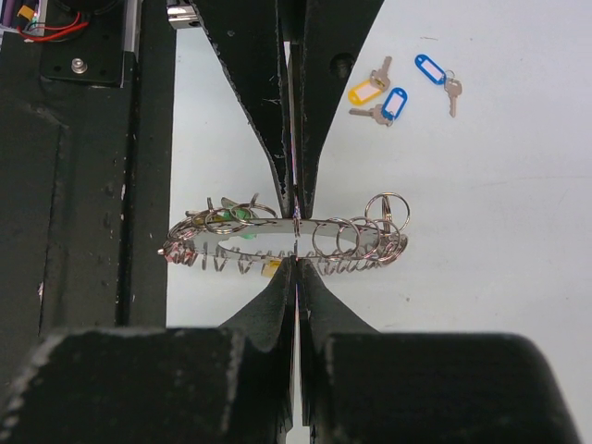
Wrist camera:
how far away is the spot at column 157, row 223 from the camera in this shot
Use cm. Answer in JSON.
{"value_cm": 35.5}
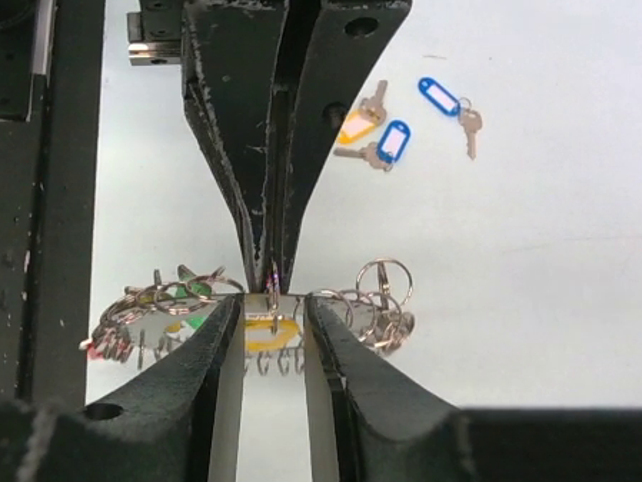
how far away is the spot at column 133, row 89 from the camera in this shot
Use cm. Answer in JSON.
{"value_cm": 44.8}
